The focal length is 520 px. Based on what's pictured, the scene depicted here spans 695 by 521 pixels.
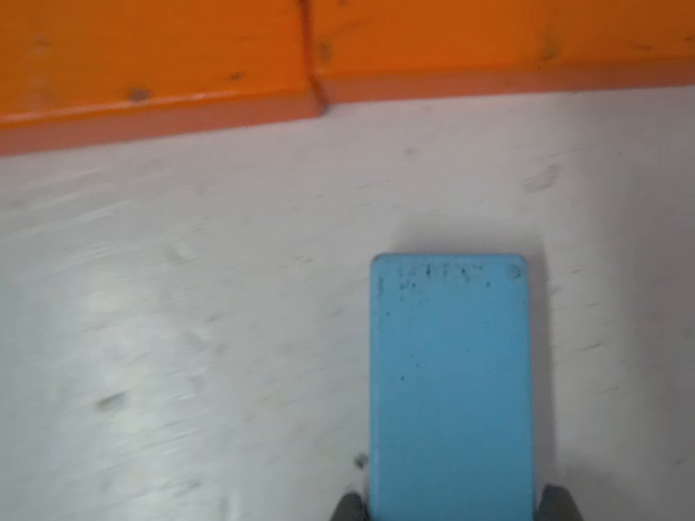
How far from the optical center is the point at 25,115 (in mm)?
97

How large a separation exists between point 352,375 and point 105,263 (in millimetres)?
52

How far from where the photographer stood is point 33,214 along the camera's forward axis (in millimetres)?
108

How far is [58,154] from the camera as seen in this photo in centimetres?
10.9

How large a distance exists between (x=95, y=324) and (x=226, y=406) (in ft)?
0.094

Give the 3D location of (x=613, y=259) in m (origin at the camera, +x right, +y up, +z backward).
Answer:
(0.056, 0.000, -0.102)

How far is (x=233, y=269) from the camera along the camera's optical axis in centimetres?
10.5

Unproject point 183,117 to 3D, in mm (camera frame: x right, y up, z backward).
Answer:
(-30, 25, -101)

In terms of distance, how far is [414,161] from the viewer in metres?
0.105

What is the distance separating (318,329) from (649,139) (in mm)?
79

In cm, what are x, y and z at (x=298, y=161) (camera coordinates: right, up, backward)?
(-0.9, 1.9, -10.6)

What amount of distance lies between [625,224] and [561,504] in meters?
0.053

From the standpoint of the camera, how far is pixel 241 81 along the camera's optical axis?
9.5 cm

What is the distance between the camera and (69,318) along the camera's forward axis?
4.16 inches

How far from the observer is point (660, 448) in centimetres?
9.8

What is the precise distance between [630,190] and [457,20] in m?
0.049

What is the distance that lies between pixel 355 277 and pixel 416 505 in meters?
0.040

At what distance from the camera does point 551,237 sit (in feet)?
0.336
